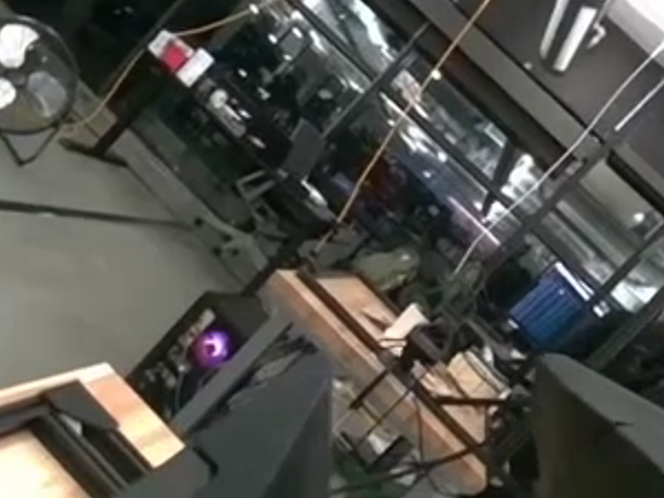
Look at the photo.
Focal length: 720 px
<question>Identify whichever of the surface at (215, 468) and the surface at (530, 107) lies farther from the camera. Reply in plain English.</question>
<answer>The surface at (530, 107) sits farther back.</answer>
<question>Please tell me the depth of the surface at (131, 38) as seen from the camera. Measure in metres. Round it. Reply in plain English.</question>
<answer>Roughly 4.5m.</answer>
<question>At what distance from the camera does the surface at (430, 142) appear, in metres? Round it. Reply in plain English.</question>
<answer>Around 4.0m.</answer>
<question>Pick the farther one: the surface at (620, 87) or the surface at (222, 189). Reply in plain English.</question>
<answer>The surface at (222, 189) is further away.</answer>
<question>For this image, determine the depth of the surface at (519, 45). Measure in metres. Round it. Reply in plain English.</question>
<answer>The camera is 3.9m from the surface at (519, 45).</answer>
